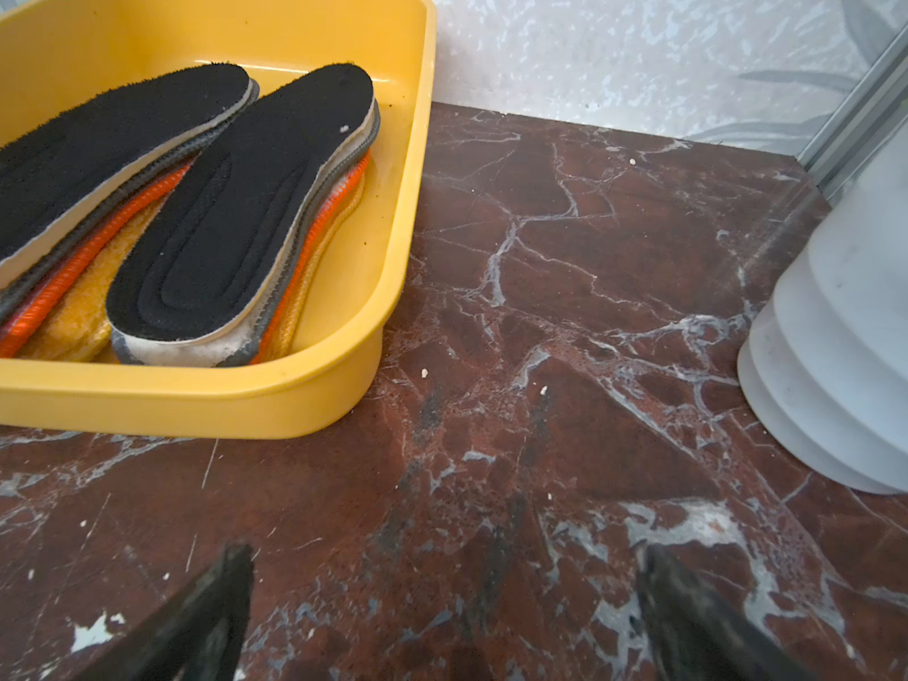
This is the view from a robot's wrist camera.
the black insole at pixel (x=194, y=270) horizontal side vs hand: left
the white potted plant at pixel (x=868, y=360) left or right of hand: right
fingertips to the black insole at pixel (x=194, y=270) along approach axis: 10 cm
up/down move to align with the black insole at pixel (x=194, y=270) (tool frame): up: 4 cm
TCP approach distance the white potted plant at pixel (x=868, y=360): 6 cm
